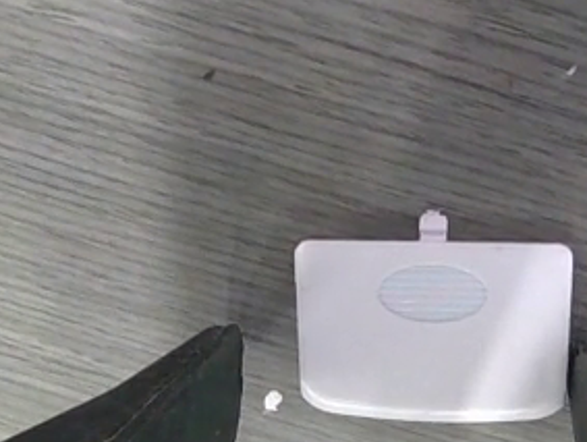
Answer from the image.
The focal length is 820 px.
- Can you tell how far point [36, 411] is from the camera? Tell me briefly.
- About 17.3 cm from the camera.
- Say how far point [36, 411] is from point [422, 46]. Tell me briefly.
- Looks like 10.7 cm.
- please estimate depth for point [405, 11]
Tell me briefly.
- Depth: 13.0 cm.
- Taking depth into account, what's the distance between point [281, 237] and point [198, 100]? Tell me briefly.
- roughly 2.8 cm
- depth from camera for point [281, 237]
Tell me briefly.
- Approximately 14.8 cm.
- Can you tell if point [198, 100] is closer to the camera than point [3, 376]?
- Yes.
- Please identify which of point [28, 270] and point [422, 46] is nearest the camera. Answer in a sentence.
- Point [422, 46] is closer to the camera.
